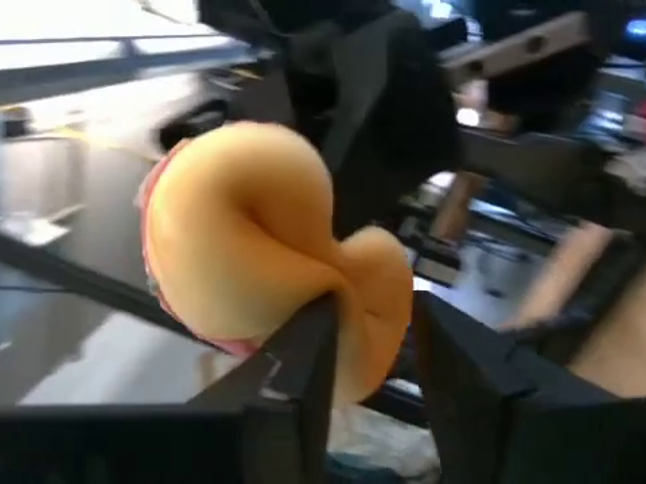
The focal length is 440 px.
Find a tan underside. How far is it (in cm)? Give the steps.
Pixel: (276, 249)
Edge pixels: (203, 340), (331, 212)
Apparent size = √((331 − 203)² + (340 − 212)²) = 181 px
Physical size ≈ 4.3 cm
Depth = focal length × physical size / apparent size = 440 × 4.3 / 181 = 10.5 cm
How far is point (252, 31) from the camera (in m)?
0.231
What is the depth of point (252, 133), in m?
0.100
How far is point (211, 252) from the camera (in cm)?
9.6
